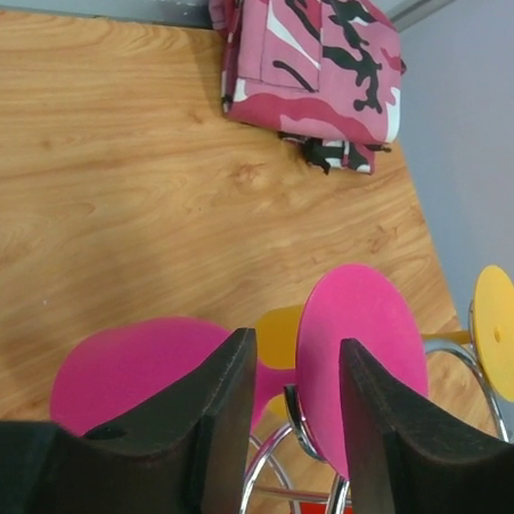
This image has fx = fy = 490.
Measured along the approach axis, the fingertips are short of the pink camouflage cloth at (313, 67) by 0.407 meters.
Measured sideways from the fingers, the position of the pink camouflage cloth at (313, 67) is 0.010 meters right.
